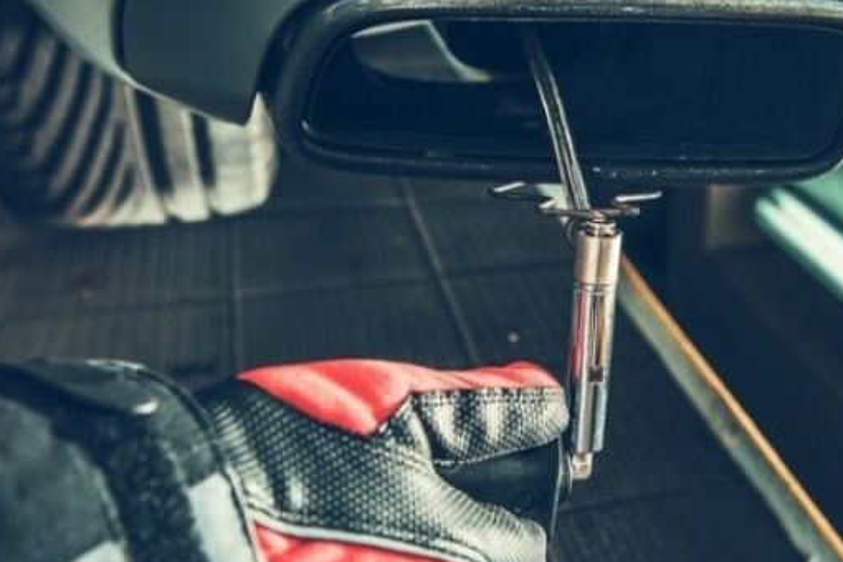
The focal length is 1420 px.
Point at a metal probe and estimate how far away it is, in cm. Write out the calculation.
Location: (590, 266)
Edges: (528, 25), (594, 468)
Apparent size = √((594 - 528)² + (468 - 25)²) = 448 px
True size ≈ 16.0 cm
Depth = focal length × true size / apparent size = 1420 × 16.0 / 448 = 50.7 cm
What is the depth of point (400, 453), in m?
0.474
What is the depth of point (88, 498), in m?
0.394
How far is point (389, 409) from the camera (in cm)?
48.2
